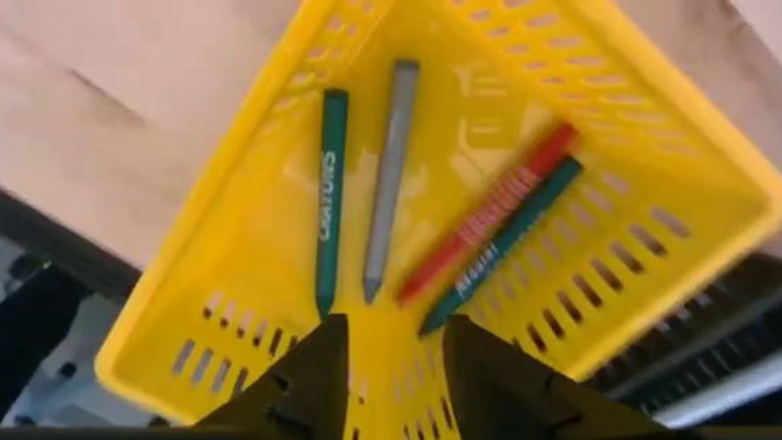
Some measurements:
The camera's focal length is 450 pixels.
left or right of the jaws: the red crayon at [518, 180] Right.
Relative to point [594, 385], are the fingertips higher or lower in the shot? Higher.
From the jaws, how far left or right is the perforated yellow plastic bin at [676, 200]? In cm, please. Right 7.5 cm.
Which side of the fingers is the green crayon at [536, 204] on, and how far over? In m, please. Right 0.051 m.
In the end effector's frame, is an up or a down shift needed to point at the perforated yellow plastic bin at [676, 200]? Up.
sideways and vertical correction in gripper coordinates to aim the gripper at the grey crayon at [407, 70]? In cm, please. Right 0.4 cm / up 6.0 cm.
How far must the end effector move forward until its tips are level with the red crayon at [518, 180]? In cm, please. 5.7 cm.
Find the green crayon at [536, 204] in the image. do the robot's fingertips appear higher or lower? Lower.
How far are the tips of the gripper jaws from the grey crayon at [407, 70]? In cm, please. 8.0 cm.
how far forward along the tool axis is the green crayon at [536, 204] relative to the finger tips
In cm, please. 5.7 cm.
